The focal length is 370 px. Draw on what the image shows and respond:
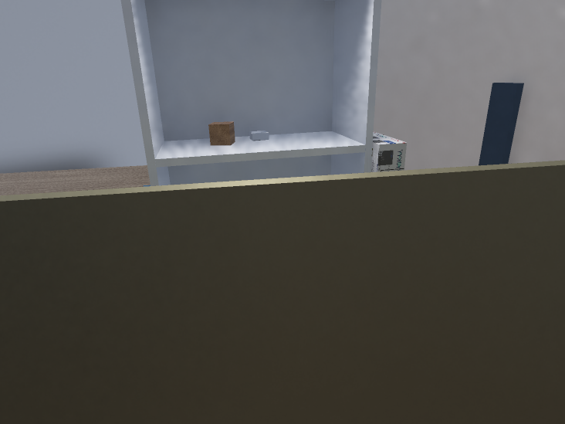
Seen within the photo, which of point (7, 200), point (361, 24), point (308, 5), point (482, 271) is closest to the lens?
point (7, 200)

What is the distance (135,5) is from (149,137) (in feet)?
0.66

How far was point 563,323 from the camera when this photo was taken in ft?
1.66

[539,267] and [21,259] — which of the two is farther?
[539,267]

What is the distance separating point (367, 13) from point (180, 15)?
35.4cm

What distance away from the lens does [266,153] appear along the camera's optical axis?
65.3 cm

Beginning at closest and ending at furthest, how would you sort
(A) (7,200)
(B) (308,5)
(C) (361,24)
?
(A) (7,200), (C) (361,24), (B) (308,5)

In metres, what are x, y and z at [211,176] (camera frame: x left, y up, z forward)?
(0.160, 0.080, 0.836)

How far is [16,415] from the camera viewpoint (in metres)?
0.43

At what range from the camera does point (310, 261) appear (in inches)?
16.33

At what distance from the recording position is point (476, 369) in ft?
1.68

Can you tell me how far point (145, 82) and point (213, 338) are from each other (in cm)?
42.0

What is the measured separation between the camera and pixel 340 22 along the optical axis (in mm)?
748

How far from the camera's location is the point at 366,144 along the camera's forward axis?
2.252 feet

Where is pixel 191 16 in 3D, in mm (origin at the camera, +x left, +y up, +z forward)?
(178, 380, 721)

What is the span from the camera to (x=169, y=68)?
74.4 centimetres

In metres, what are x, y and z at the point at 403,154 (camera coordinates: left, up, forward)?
(-0.224, 0.106, 0.687)

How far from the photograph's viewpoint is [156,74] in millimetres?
742

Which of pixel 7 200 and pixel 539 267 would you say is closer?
pixel 7 200

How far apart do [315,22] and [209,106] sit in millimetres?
280

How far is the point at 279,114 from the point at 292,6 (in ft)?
0.70

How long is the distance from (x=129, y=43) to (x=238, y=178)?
368 mm

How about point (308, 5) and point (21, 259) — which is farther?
point (308, 5)
